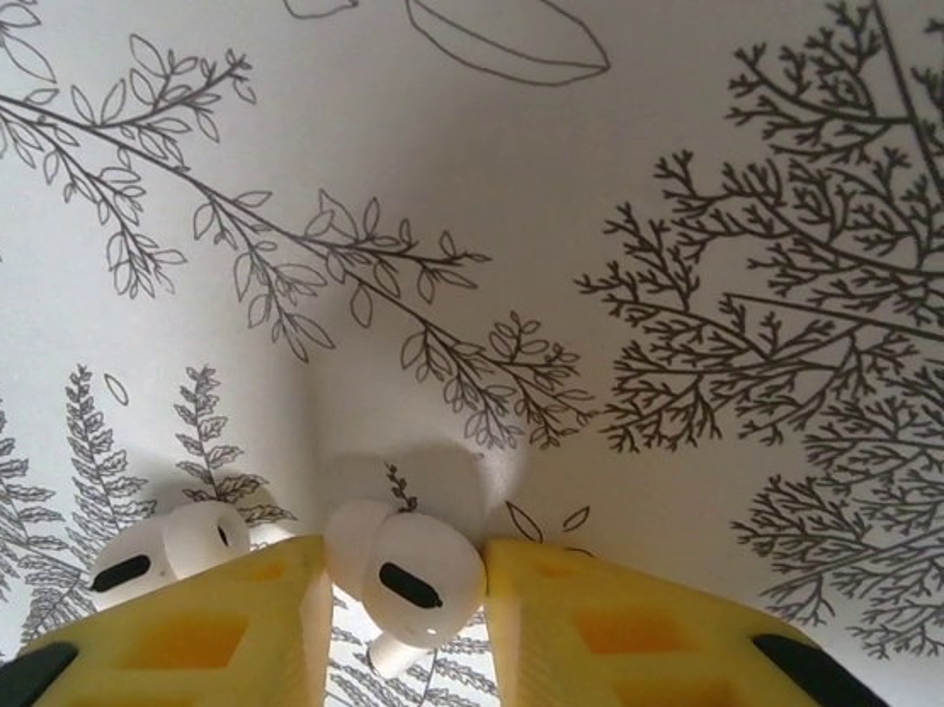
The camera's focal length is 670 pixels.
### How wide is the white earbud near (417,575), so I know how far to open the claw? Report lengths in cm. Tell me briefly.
roughly 1.7 centimeters

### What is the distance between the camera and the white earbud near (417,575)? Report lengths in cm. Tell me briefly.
Somewhere near 8.5 centimeters.

